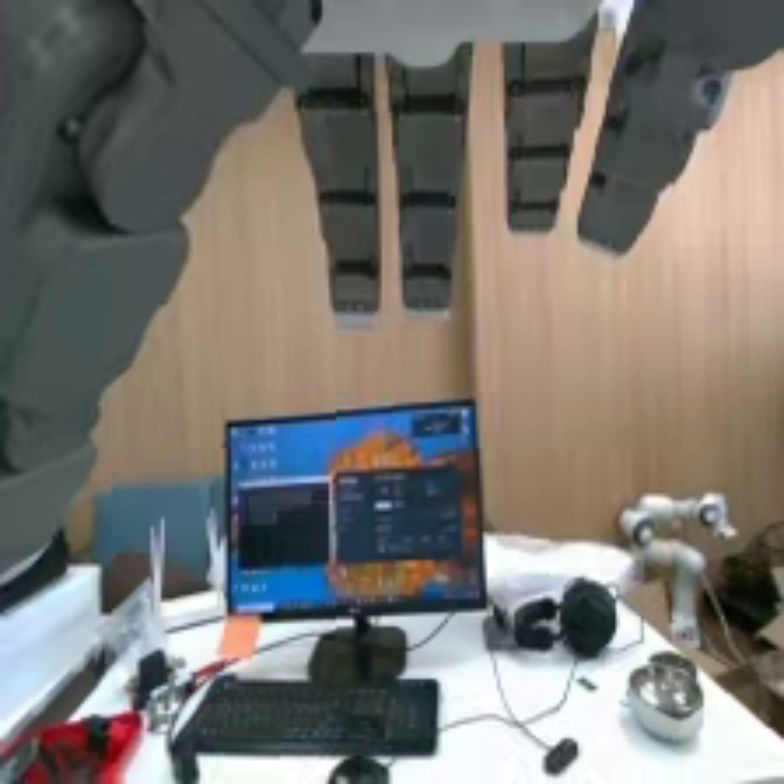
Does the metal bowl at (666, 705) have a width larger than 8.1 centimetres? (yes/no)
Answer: yes
